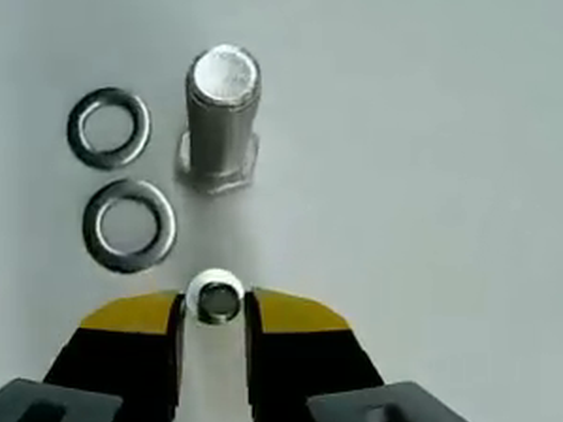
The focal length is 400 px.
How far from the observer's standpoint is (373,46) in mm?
179

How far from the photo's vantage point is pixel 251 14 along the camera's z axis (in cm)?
17.1

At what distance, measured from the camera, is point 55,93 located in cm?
14.6

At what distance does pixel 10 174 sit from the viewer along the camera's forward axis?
13.5 cm

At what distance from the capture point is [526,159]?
184 mm

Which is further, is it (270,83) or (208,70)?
(270,83)

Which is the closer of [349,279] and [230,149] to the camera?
[230,149]

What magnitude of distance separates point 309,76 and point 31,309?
0.152 m

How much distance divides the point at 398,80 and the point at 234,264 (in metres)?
0.112

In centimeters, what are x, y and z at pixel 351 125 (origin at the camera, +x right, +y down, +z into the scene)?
(3.1, -3.5, 16.7)

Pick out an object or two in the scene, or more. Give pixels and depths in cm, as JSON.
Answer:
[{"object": "stud", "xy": [223, 117], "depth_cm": 9.6}, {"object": "small silver washer", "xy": [215, 300], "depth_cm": 13.1}]

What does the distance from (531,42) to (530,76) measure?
0.031 meters

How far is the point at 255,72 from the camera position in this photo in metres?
0.091

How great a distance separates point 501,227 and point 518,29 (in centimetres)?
13.2

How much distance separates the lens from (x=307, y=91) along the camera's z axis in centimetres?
16.7

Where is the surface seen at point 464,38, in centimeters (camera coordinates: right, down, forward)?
(10.7, -8.8, 19.3)

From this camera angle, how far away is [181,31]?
0.162 meters

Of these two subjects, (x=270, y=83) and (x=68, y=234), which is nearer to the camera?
(x=68, y=234)
